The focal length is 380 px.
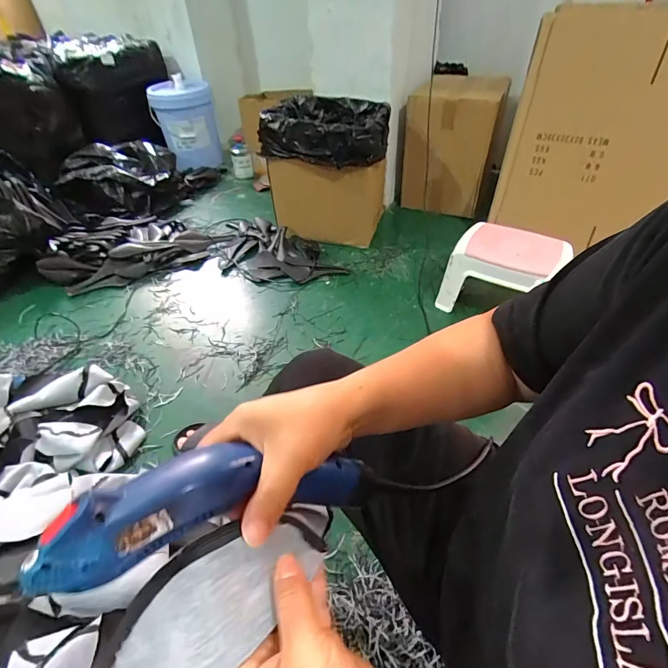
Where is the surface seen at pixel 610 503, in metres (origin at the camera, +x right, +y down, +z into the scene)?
(0.146, 0.090, 0.202)

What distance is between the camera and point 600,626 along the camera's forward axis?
0.601 ft

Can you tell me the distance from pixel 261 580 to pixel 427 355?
0.204 m

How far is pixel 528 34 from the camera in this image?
1803 millimetres

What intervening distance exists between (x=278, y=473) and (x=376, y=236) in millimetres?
1308

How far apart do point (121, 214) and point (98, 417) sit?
0.995 m

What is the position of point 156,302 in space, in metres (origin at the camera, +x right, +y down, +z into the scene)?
(-0.567, -0.100, 1.221)

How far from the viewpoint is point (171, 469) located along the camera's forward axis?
0.245 metres

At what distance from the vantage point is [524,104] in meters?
1.203

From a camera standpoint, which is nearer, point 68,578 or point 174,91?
point 68,578

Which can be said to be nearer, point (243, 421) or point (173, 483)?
point (173, 483)

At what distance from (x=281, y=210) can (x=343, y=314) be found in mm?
450

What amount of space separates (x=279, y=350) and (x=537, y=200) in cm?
95.0

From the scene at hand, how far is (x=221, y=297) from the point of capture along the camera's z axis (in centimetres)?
123.1

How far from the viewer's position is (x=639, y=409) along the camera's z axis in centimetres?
20.3

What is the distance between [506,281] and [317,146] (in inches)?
27.19

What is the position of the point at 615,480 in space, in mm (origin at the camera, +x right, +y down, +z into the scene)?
(149, 78, 202)

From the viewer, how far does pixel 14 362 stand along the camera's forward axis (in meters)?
1.042

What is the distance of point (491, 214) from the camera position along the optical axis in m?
1.291

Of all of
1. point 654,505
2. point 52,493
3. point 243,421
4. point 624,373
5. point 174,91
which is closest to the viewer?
point 654,505

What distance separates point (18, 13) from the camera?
5.357 feet

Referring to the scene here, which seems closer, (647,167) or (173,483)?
(173,483)

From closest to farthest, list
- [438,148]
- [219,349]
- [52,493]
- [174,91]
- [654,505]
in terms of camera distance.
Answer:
[654,505] < [52,493] < [219,349] < [438,148] < [174,91]
